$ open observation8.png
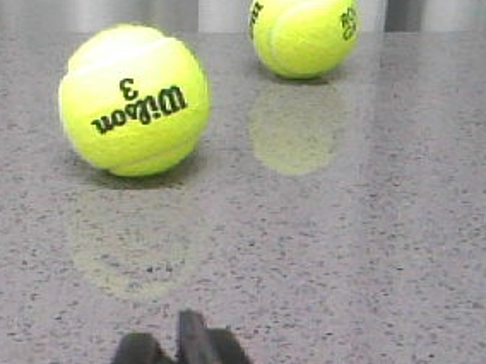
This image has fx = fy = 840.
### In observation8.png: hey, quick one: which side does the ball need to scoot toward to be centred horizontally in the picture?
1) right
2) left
1

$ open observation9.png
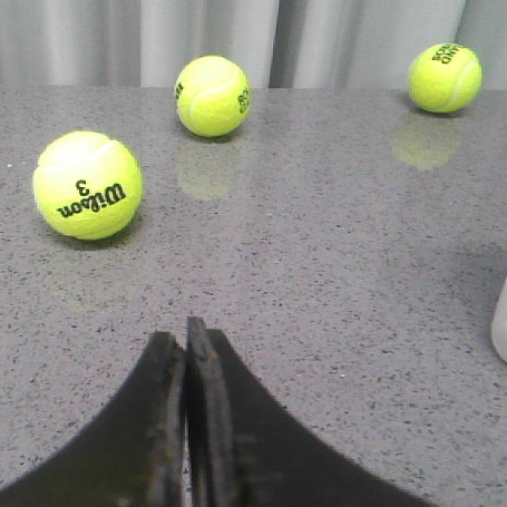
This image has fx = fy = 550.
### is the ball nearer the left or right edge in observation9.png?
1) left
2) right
1

